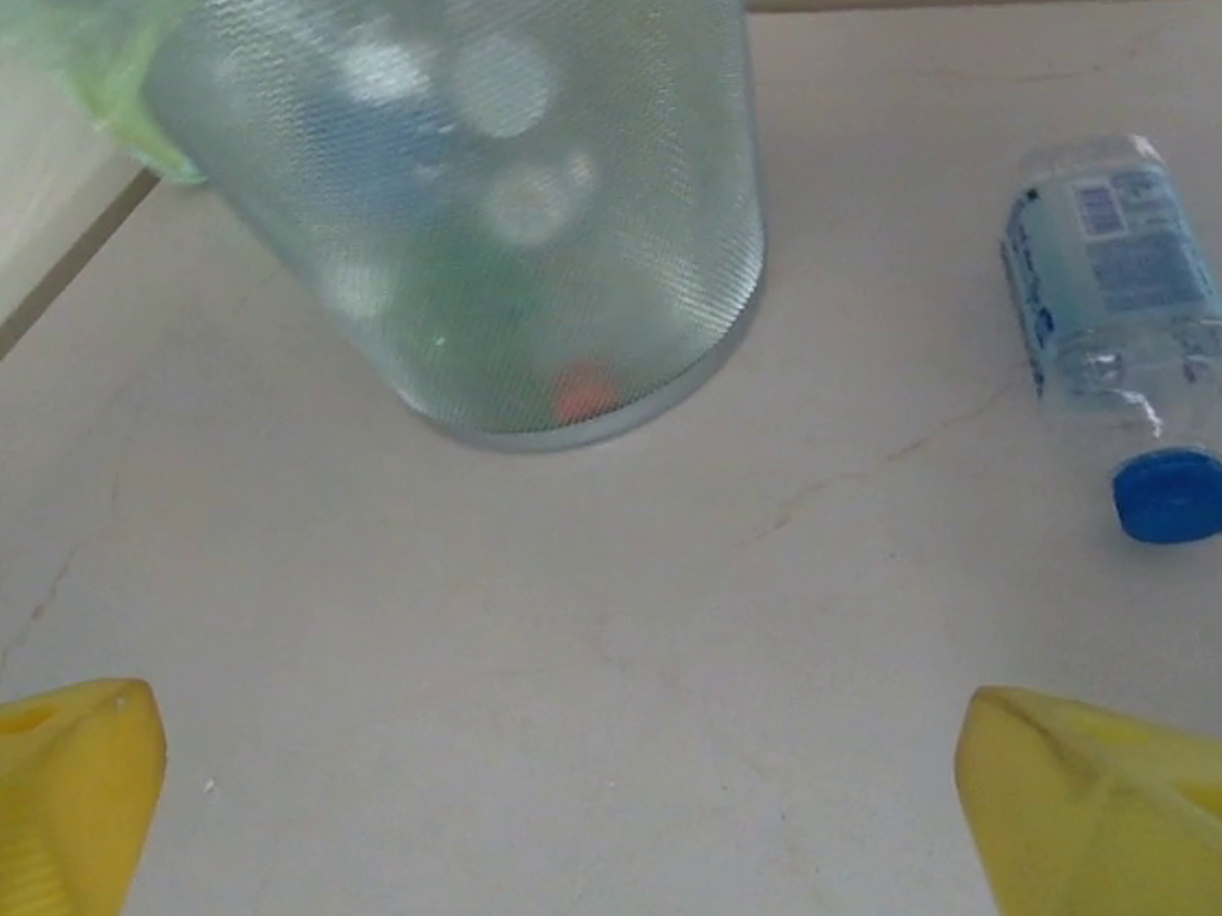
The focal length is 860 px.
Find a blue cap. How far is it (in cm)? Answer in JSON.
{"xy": [1177, 497], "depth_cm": 26.8}
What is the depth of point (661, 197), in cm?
31.4
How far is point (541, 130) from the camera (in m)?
0.269
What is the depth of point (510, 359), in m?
0.350
